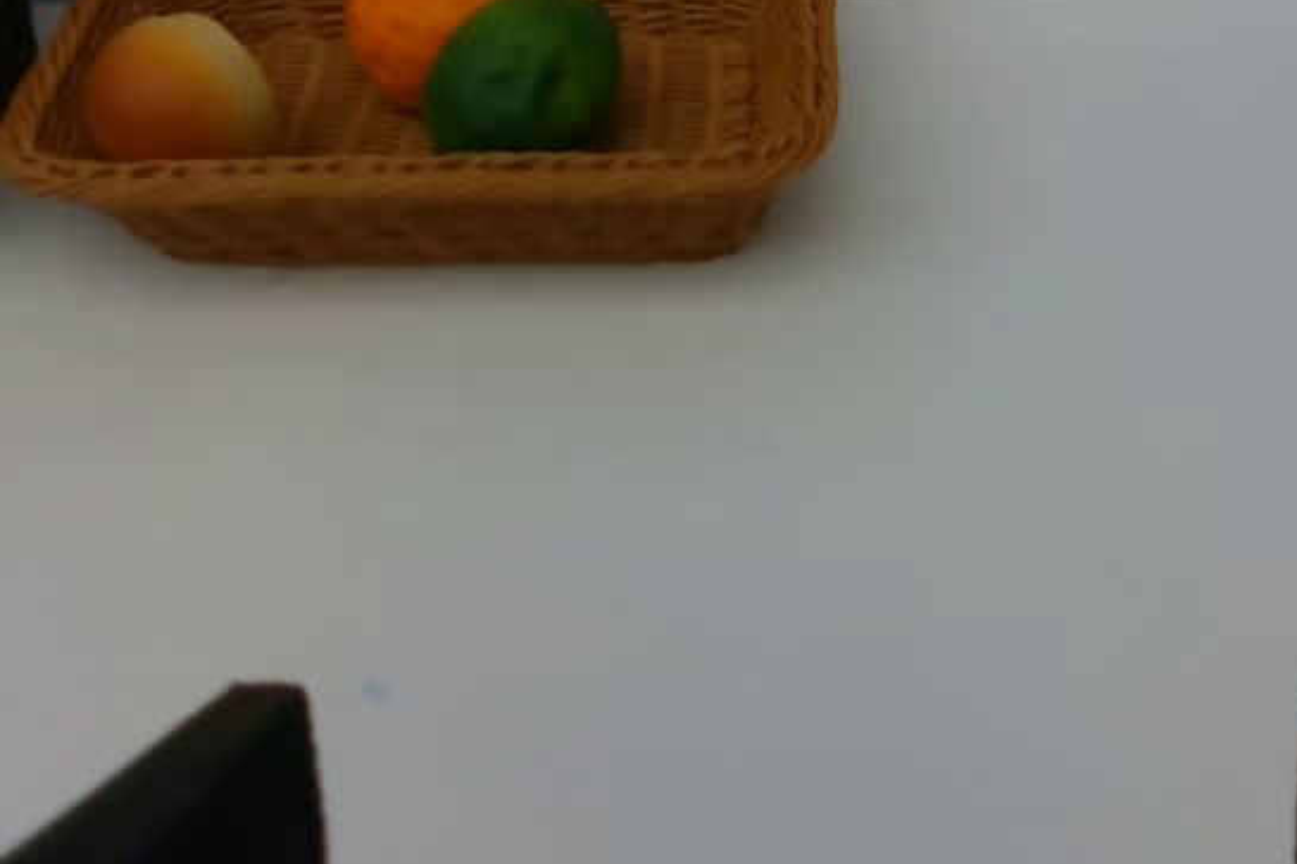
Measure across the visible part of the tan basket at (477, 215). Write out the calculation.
Real size ~ 29.9 cm
Opposite edges: (23, 82), (839, 70)
Size in pixels = sqrt((839 - 23)**2 + (82 - 70)**2) = 816 px
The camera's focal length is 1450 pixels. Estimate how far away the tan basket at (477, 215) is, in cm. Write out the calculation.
Distance from the camera = focal length * real size / size in pixels = 1450 * 29.9 / 816 = 53.1 cm
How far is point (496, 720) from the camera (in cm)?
42.2
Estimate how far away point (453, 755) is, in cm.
41.4
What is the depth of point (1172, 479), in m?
0.474
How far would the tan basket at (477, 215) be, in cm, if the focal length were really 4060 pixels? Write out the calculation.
Distance from the camera = focal length * real size / size in pixels = 4060 * 29.9 / 816 = 148.8 cm
